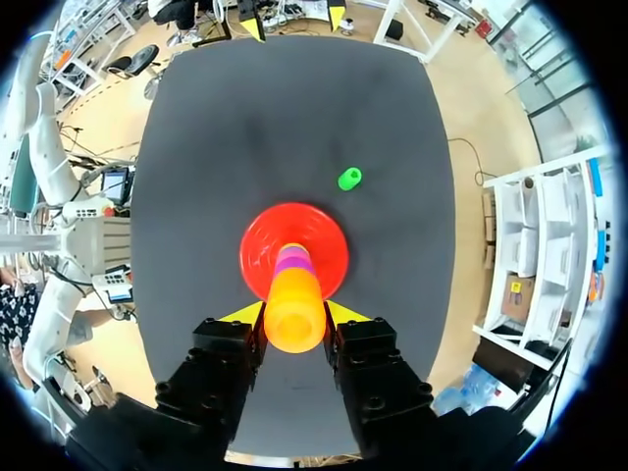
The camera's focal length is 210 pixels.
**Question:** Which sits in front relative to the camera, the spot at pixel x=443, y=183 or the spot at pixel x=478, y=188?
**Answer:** spot at pixel x=443, y=183

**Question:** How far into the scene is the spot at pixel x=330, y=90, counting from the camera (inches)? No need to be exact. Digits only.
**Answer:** 13

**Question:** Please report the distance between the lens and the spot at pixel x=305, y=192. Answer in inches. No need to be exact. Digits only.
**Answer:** 13

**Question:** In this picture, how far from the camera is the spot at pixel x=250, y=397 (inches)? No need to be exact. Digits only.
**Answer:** 13

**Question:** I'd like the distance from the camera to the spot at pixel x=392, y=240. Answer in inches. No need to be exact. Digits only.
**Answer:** 13

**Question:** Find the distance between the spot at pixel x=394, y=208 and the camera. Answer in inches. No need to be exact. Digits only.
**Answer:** 13

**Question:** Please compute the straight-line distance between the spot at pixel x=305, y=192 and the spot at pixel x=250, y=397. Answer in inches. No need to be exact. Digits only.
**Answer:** 17

